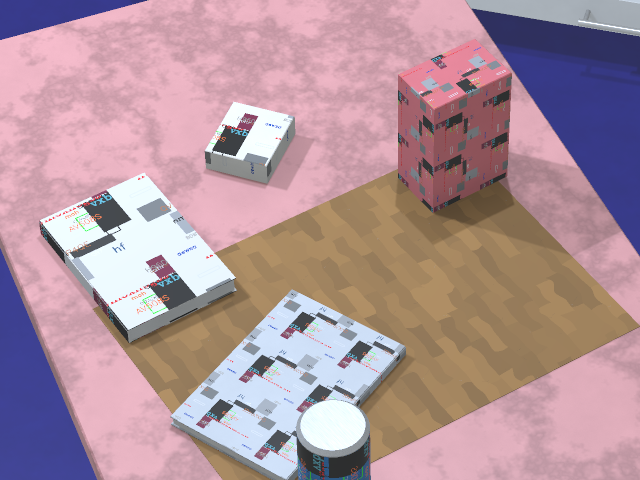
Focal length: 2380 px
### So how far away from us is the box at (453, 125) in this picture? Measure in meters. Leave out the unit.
2.40

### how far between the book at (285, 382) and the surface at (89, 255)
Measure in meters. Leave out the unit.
0.26

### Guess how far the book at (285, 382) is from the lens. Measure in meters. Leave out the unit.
2.30

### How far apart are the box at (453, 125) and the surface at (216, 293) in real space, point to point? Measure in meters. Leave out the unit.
0.29

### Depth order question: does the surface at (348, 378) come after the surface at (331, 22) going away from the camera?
No.

